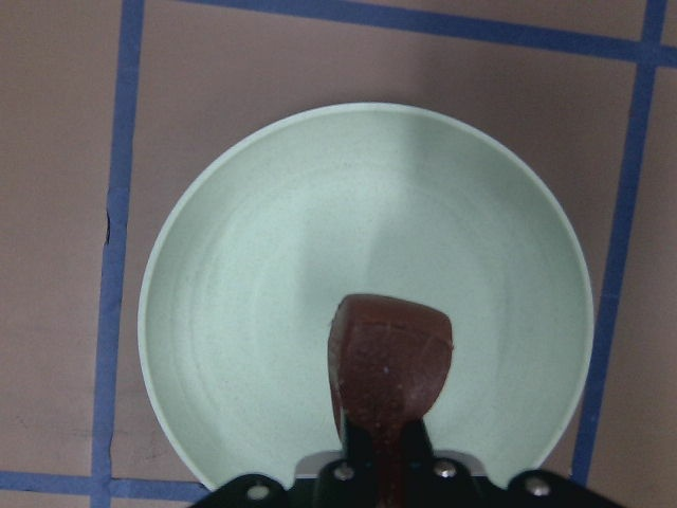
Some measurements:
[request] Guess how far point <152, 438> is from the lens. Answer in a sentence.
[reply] The camera is separated from point <152, 438> by 9.5 inches.
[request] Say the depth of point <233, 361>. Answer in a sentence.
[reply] Relative to the camera, point <233, 361> sits at a depth of 9.2 inches.
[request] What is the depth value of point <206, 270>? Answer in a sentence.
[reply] Along the camera's viewing axis, point <206, 270> is 8.9 inches out.
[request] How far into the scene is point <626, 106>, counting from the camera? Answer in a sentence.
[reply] Point <626, 106> appears at a camera distance of 9.2 inches.
